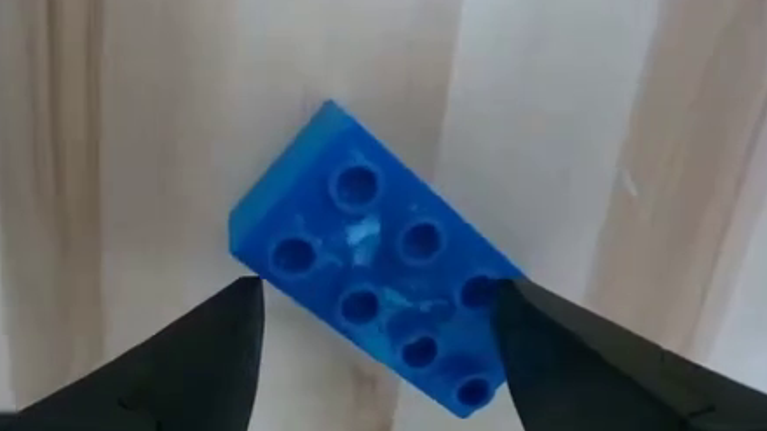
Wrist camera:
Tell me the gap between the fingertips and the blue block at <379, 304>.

0.3 centimeters

